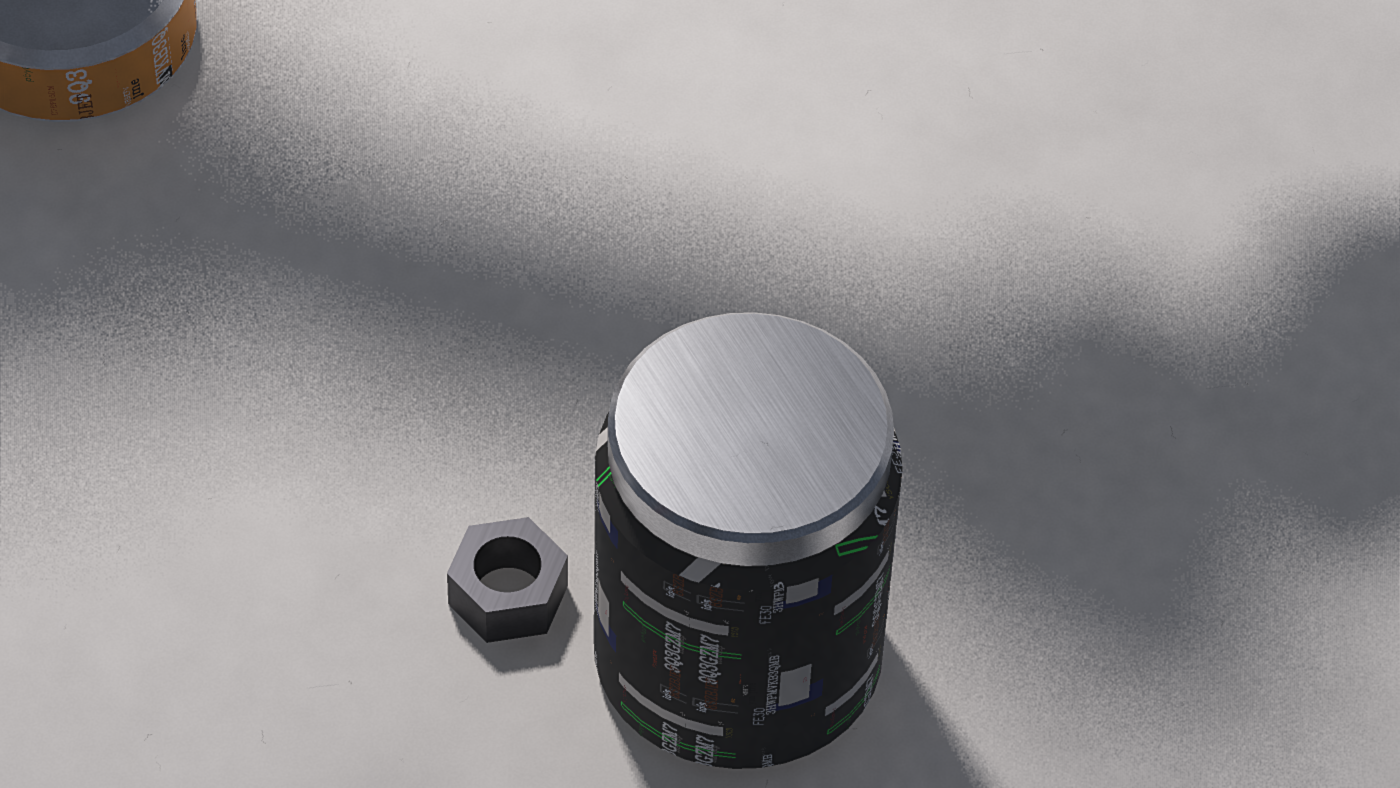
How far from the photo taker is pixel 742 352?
4.013 ft

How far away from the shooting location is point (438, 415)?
1356 millimetres

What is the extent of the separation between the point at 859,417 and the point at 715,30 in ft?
0.92

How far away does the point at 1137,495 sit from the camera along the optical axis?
1.34 m

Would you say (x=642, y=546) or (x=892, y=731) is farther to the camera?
(x=892, y=731)

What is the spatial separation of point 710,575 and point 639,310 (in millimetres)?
201

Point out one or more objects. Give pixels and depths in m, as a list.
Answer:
- nut (500, 553): 1.315 m

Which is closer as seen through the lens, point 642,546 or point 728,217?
point 642,546

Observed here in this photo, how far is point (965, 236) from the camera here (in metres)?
1.41

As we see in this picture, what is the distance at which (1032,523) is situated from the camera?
1.34 metres

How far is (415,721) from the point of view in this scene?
128.8 centimetres

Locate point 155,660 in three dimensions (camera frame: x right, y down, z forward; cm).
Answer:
(-16.4, 8.0, 129.9)

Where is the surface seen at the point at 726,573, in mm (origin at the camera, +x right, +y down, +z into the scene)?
(7, 50, 1198)

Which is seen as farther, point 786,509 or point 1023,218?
point 1023,218

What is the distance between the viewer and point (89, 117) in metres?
1.42

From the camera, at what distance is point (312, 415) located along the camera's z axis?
1.35 meters

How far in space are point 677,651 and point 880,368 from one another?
0.570ft

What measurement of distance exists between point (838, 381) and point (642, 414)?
5.7cm
